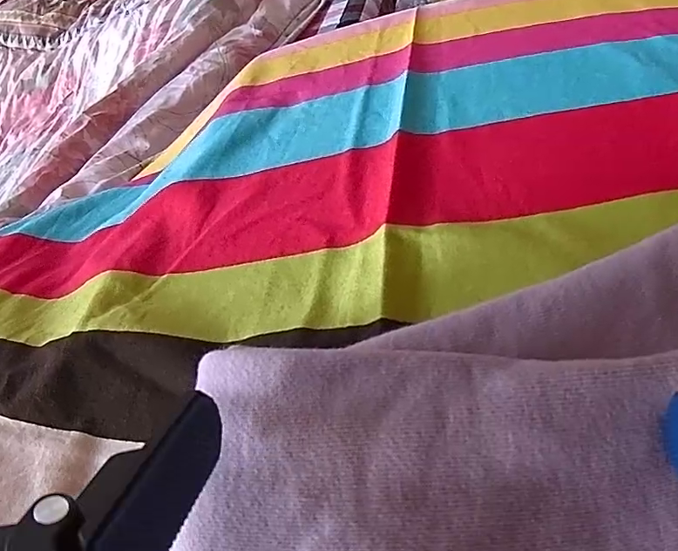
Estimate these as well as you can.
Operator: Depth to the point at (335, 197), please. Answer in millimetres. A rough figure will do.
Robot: About 241 mm.
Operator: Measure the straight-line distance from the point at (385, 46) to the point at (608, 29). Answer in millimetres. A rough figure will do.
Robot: The distance is about 140 mm.
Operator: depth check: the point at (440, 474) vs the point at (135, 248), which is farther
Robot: My answer is the point at (135, 248).
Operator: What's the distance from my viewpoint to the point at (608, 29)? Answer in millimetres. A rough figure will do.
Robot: The depth is 256 mm.
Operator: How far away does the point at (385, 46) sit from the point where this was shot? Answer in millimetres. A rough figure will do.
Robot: Roughly 323 mm from the viewpoint.
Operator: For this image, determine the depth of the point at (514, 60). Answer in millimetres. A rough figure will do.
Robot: The point at (514, 60) sits about 263 mm away.
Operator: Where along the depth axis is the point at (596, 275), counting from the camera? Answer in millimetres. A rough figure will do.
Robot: The point at (596, 275) sits about 155 mm away.
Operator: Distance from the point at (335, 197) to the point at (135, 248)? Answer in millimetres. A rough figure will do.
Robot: Best guess: 110 mm.
